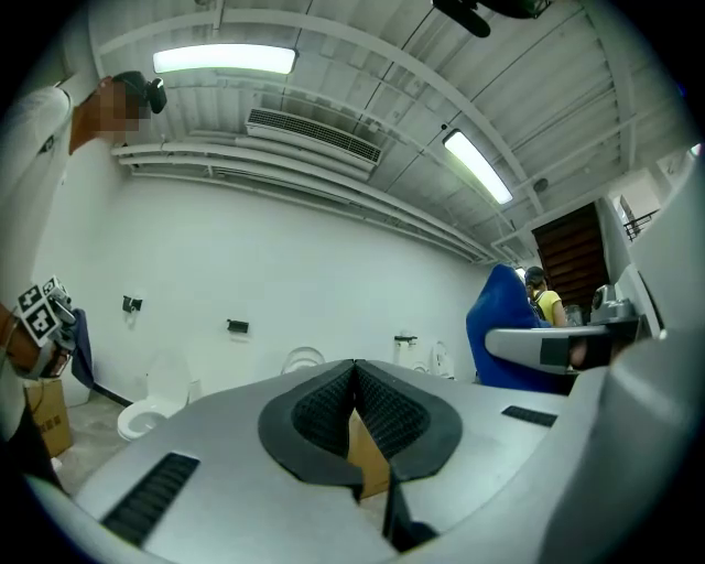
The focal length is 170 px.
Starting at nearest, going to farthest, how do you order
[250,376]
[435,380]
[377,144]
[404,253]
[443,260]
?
1. [435,380]
2. [250,376]
3. [377,144]
4. [404,253]
5. [443,260]

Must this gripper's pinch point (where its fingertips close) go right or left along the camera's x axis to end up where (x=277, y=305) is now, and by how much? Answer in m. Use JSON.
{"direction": "left", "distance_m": 0.780}

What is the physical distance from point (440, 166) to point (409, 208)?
0.69 metres

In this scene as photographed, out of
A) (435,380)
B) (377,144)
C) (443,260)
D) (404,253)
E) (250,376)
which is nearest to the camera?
(435,380)

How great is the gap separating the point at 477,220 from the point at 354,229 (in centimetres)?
239.6

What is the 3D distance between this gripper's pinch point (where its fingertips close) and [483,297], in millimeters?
125

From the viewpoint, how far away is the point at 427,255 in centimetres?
278.8

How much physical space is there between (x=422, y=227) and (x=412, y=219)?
237 millimetres

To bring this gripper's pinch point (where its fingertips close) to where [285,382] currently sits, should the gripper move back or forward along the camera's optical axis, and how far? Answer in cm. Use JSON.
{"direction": "back", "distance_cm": 3.9}

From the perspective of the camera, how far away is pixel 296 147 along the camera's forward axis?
4.680ft

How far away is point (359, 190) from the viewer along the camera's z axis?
70.85 inches

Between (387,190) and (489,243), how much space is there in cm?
285.5

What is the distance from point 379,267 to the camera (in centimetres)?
226.4

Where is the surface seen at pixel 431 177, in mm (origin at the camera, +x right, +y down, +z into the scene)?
(1072, -1399, 1957)

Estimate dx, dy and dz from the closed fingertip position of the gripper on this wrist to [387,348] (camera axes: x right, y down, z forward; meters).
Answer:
(0.418, 0.806, 1.856)

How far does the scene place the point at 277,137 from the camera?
51.06 inches

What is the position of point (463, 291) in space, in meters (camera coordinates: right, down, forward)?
(2.206, 0.233, 2.985)

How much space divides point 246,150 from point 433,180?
7.596 ft

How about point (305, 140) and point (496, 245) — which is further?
point (496, 245)

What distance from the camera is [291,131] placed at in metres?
1.21

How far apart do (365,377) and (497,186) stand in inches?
95.63

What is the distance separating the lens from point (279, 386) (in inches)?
2.64

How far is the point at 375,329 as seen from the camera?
1.97 m

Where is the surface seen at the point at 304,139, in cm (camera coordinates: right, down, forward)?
(-48.4, -141.0, 134.7)

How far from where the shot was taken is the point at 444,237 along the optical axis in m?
2.58

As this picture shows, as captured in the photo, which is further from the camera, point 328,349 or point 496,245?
point 496,245

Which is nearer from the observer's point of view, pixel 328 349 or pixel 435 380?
pixel 435 380
